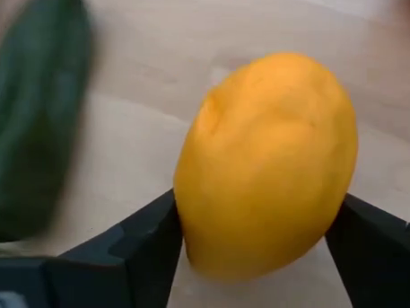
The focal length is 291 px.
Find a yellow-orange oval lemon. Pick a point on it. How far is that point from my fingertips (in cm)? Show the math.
Where the fingertips would meet: at (250, 197), depth: about 10.9 cm
Yellow-orange oval lemon: at (266, 164), depth: about 7.5 cm
Forward = object depth - fingertip depth = 7.5 - 10.9 = -3.4 cm
Right of the fingertips: about 0.1 cm
Down from the fingertips: about -1.4 cm
Distance = sqrt(forward^2 + right^2 + down^2) = sqrt((-3.4)^2 + 0.1^2 + (-1.4)^2) = 3.7 cm
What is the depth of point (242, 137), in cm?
7.7
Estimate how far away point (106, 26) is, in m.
0.162
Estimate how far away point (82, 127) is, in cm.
13.9
